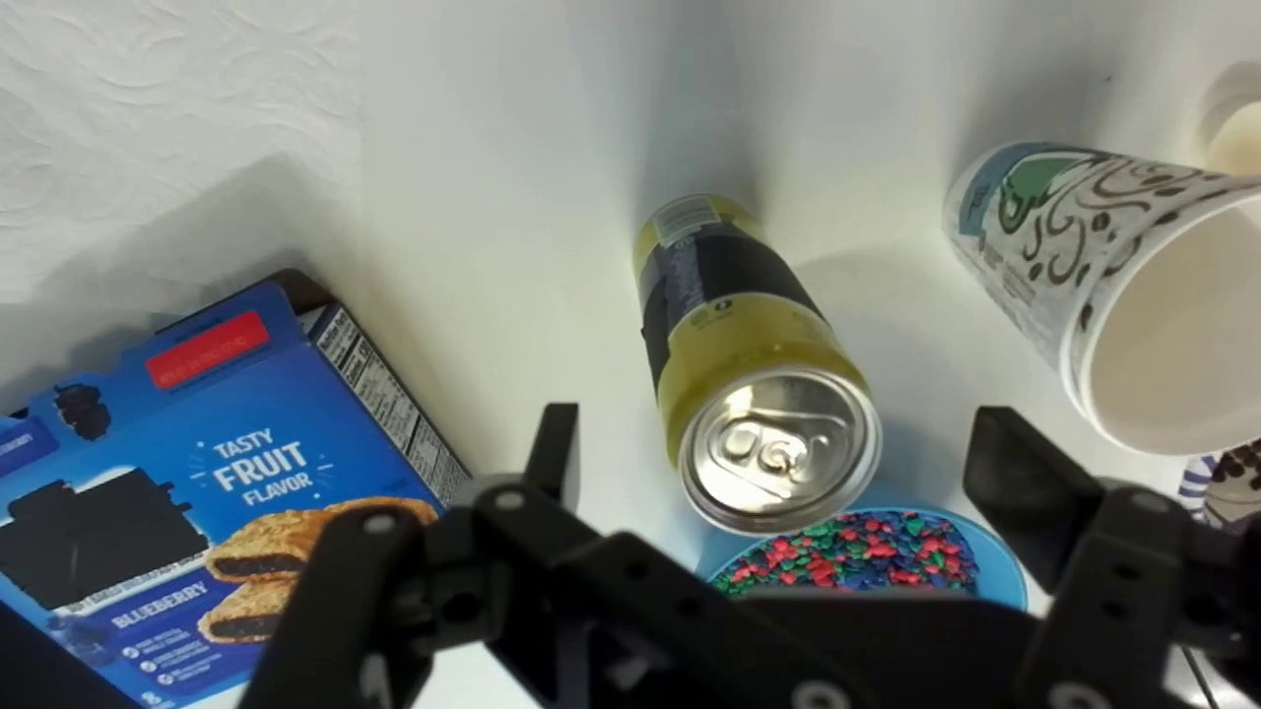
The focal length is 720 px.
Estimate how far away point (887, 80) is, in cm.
28.6
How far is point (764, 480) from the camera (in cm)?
19.4
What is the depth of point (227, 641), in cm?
34.4
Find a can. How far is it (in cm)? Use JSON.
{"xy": [763, 400], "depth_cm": 18.5}
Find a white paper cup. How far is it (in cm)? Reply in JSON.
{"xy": [1105, 239], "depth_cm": 21.2}
